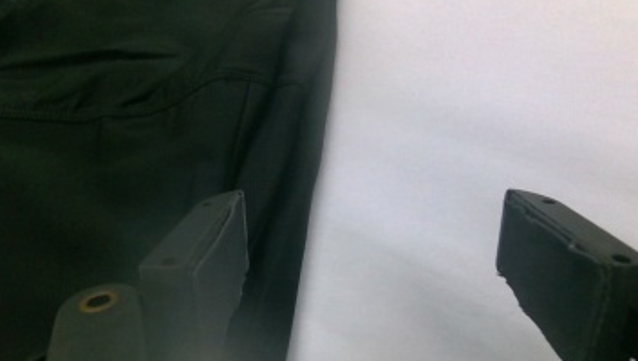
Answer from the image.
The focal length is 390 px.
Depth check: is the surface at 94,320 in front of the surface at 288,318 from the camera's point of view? yes
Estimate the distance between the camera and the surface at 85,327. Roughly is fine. 6 centimeters
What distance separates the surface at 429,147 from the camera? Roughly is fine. 17 centimeters
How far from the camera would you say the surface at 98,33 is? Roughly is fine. 25 centimeters
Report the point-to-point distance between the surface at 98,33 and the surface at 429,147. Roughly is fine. 22 centimeters
